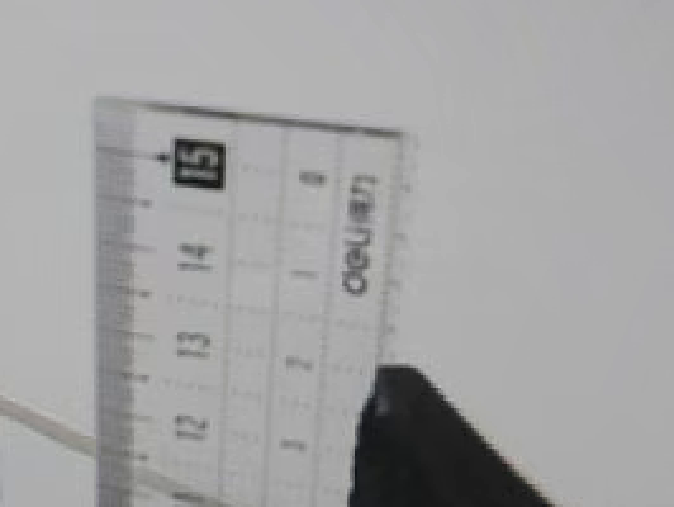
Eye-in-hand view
the spot at (34, 153) distance from viewpoint: 38.4 cm
farther from camera (the spot at (64, 59) vs the spot at (13, 366)): the spot at (64, 59)
farther object (the spot at (437, 57) | the spot at (649, 330)): the spot at (437, 57)
the spot at (51, 130) depth from viewpoint: 39.4 cm
